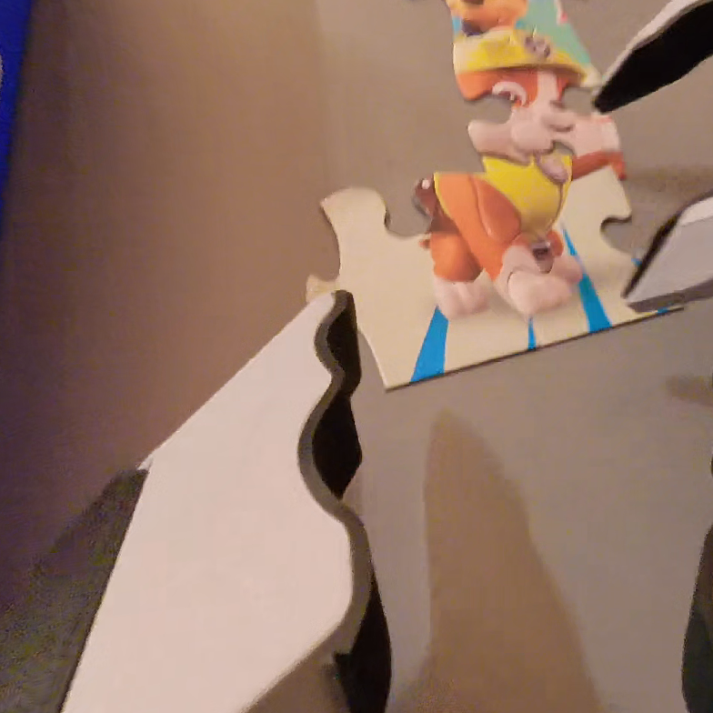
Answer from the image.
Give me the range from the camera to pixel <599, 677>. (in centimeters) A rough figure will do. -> I'd say 15 centimeters.
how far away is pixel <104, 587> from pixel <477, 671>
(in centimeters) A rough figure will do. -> About 10 centimeters.
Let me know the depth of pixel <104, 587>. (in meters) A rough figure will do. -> That's 0.08 meters.
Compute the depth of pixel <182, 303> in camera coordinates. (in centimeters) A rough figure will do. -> About 20 centimeters.
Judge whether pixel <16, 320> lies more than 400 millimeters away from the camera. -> no
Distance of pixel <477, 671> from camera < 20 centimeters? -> yes
